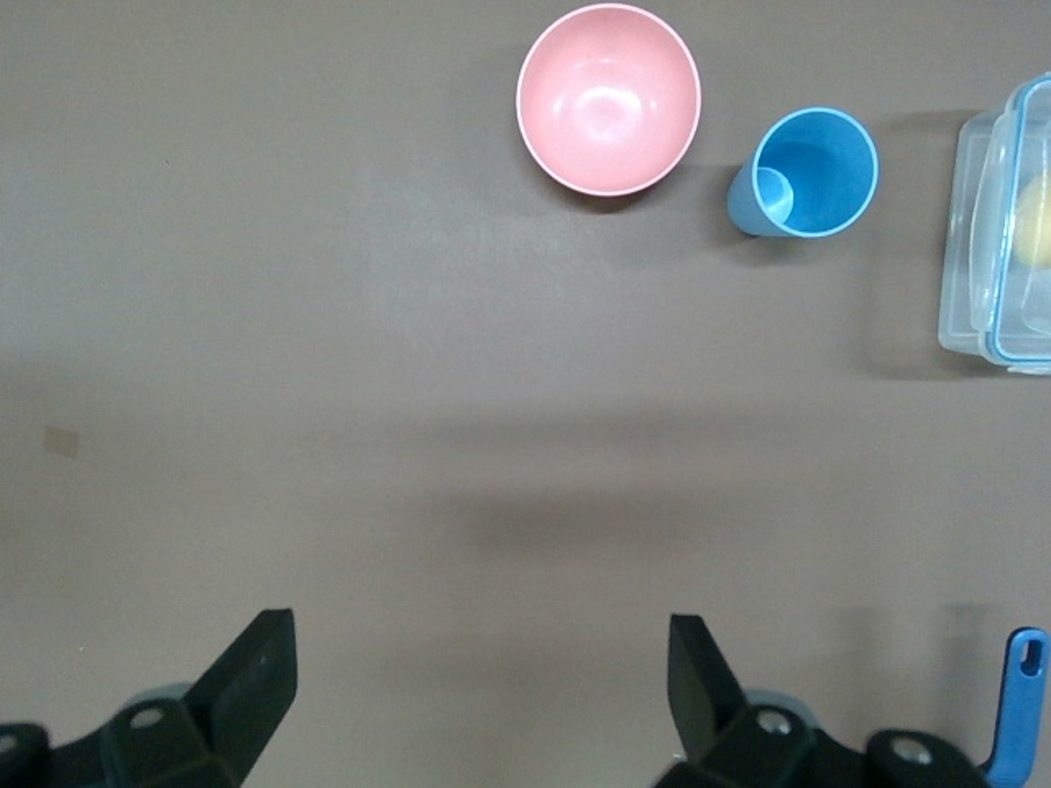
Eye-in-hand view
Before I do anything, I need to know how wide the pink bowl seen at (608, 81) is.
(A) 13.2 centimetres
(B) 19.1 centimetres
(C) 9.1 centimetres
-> (A) 13.2 centimetres
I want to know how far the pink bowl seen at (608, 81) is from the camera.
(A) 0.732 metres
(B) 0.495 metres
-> (B) 0.495 metres
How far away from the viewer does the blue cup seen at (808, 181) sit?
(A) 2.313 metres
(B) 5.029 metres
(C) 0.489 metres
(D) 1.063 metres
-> (C) 0.489 metres
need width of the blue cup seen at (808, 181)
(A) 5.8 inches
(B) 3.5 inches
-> (B) 3.5 inches
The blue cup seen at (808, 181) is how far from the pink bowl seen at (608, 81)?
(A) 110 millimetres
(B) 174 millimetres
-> (B) 174 millimetres
